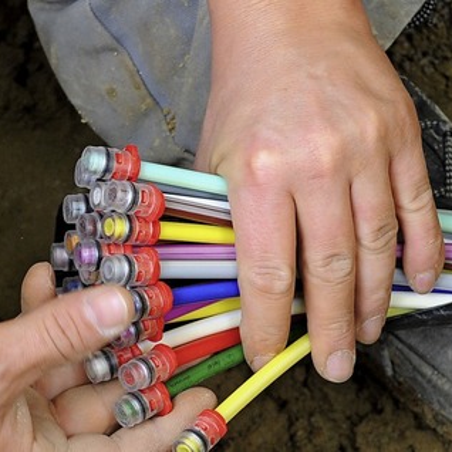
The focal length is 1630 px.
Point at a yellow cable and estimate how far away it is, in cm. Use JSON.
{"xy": [272, 374], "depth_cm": 76.0}
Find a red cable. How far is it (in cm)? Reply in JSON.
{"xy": [206, 346], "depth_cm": 78.1}
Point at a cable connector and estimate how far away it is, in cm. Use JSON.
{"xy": [127, 198], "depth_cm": 72.5}
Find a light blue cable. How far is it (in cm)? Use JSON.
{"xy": [447, 221], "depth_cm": 79.2}
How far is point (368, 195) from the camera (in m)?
0.73
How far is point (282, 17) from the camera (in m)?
0.77
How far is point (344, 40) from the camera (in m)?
0.77
